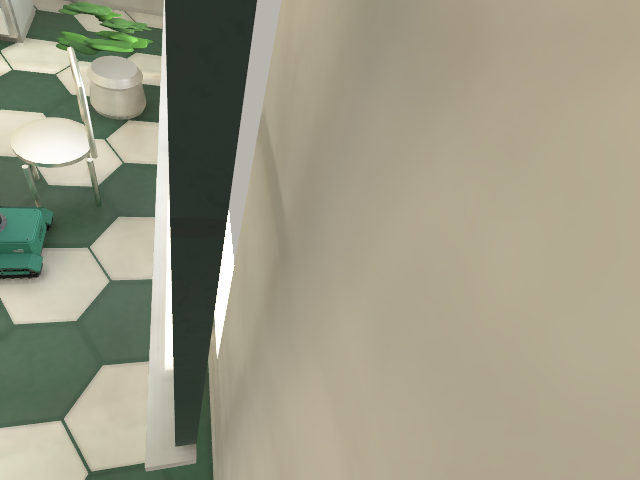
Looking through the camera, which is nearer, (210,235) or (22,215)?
(210,235)

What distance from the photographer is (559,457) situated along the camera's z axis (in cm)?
19.5

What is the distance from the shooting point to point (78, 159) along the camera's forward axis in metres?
2.547

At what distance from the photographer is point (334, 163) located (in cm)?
47.5

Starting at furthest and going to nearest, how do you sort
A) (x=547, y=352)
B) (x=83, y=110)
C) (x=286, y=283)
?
(x=83, y=110), (x=286, y=283), (x=547, y=352)

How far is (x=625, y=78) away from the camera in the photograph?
16.6 centimetres

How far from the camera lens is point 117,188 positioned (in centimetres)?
305.1

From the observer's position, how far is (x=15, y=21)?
11.923ft

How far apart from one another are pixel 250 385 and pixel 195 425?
0.562 meters

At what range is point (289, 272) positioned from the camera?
2.187 ft

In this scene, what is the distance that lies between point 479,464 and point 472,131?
199mm

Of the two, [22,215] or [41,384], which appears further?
[22,215]

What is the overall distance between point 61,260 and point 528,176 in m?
2.945

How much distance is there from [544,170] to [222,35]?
32.6 centimetres

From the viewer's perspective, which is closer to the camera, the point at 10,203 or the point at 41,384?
the point at 41,384

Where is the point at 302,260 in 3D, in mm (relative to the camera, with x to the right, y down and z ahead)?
(-25, 29, 597)

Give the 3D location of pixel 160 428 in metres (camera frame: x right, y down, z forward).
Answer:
(-0.644, 0.761, 1.679)

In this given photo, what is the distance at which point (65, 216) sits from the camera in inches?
110.08

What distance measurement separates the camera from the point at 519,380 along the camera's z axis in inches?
8.57

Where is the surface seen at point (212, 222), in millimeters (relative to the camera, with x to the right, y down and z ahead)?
(-158, -26, 612)

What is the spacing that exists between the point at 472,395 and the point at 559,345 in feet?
0.248

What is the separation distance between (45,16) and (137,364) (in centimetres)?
381.6

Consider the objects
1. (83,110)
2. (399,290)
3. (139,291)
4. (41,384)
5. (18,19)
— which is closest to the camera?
(399,290)
